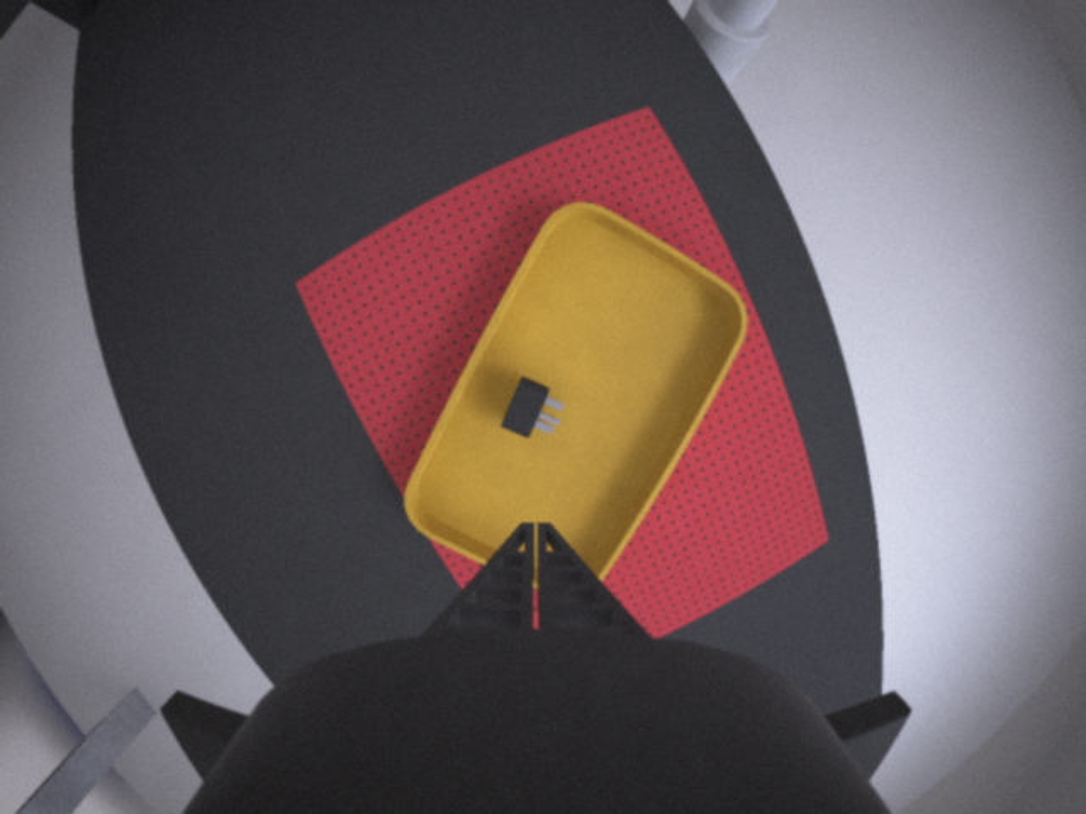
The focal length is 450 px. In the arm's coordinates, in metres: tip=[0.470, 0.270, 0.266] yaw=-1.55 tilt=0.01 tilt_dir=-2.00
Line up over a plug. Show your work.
Plug: at (530, 409)
Going straight down, the gripper lands at: (532, 413)
Error right in the picture ≈ -0.003 m
Error up in the picture ≈ 0.003 m
Picture right, in the arm's axes = (cos(yaw), sin(yaw)) = (cos(-1.55), sin(-1.55)) = (0.021, -1.000)
Picture up, in the arm's axes = (-sin(yaw), cos(yaw)) = (1.000, 0.021)
Move = error right × picture right + error up × picture up = -0.003 × (0.021, -1.000) + 0.003 × (1.000, 0.021) = (0.003, 0.003) m
New position = tip + move = (0.470, 0.270) + (0.003, 0.003) = (0.473, 0.273) m
Distance to move = √(0.003² + 0.003²) = 0.004 m
Already lined up (within 0.02 m)? 0.004 < 0.02, so yes
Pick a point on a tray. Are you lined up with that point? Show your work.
Tray: at (610, 375)
Going straight down, the gripper lands at: (532, 413)
Error right in the picture ≈ 0.067 m
Error up in the picture ≈ 0.028 m
Picture right, in the arm's axes = (cos(yaw), sin(yaw)) = (cos(-1.55), sin(-1.55)) = (0.021, -1.000)
Picture up, in the arm's axes = (-sin(yaw), cos(yaw)) = (1.000, 0.021)
Move = error right × picture right + error up × picture up = 0.067 × (0.021, -1.000) + 0.028 × (1.000, 0.021) = (0.029, -0.066) m
New position = tip + move = (0.470, 0.270) + (0.029, -0.066) = (0.499, 0.204) m
Distance to move = √(0.029² + (-0.066)²) = 0.072 m
Lined up (within 0.02 m)? 0.072 ≥ 0.02, so no
